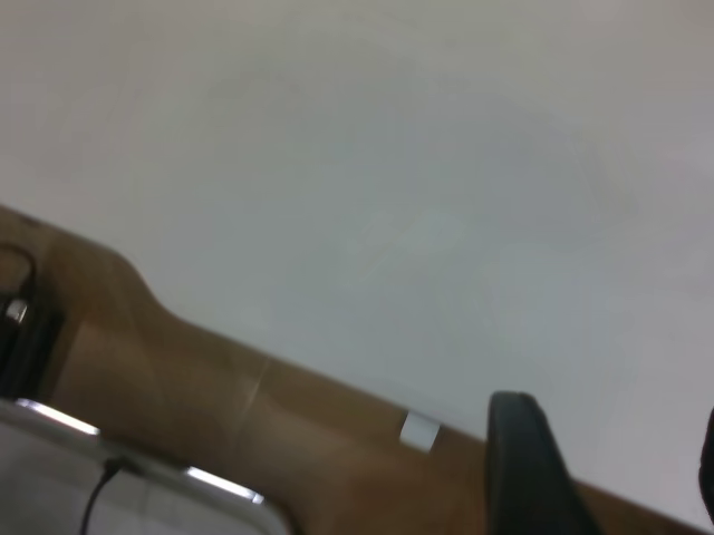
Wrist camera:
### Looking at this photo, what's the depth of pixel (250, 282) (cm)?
43.1 cm

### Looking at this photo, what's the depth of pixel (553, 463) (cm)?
10.0 cm

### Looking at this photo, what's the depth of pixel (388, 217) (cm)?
44.3 cm

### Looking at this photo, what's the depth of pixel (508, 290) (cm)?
43.5 cm

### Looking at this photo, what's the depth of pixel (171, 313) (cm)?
43.4 cm

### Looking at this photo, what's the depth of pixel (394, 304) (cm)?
43.1 cm

